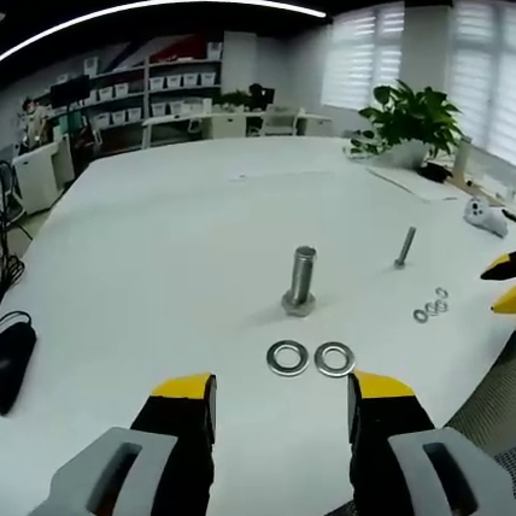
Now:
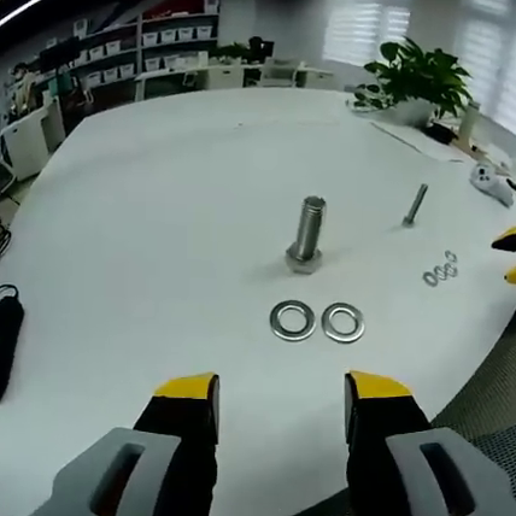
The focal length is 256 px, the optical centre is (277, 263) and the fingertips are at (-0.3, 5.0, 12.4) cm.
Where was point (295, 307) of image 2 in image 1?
[290, 347]
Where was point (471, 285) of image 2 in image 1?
[461, 318]
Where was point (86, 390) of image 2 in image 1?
[92, 411]
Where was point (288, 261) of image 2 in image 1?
[284, 305]
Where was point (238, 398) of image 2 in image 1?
[237, 425]
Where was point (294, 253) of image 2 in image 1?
[289, 298]
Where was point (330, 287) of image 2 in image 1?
[323, 328]
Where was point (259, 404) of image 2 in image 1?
[257, 431]
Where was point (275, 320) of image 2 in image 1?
[271, 358]
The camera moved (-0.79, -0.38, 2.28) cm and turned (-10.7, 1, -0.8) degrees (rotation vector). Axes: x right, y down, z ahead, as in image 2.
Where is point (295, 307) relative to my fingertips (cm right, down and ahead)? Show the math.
In image 1: (290, 347)
Lens distortion: small
With the camera's turn undone = (290, 347) rotated by (10.7, -1, 0.8) degrees = (284, 297)
Shift in x = 284 − 295 = -11 px
Pixels from centre = 284 − 277 = 7 px
Depth = (focal length × move right − pixels from centre × move ahead) ÷ shift = (256 × (-0.79) − 7 × 2.28) ÷ (-11) = (-202.24 − 15.96) ÷ (-11) = -218.2 ÷ (-11) = 19.8 cm
Right of the camera = (x − centre x) × depth ÷ focal length = (295 − 277) × 19.8 ÷ 256 = 1.4 cm
Down from the camera = (y − centre y) × depth ÷ focal length = (307 − 263) × 19.8 ÷ 256 = 3.4 cm
Offset = (right, down, depth) − fingertips = (1.4, 3.4, 19.8) − (-0.3, 5.0, 12.4) = (1.7, -1.6, 7.4) cm
Between the fingers? no
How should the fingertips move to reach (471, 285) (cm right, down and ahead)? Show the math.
In image 1: (461, 318)
Lens distortion: too large to triangulate
Depth by eye ≈ 24.1 cm
Right of the camera ≈ 23.3 cm
Down from the camera ≈ 2.6 cm
Offset = (right, down, depth) − fingertips = (23.3, 2.6, 24.1) − (-0.3, 5.0, 12.4) = (23.6, -2.4, 11.7) cm
Between the fingers? no
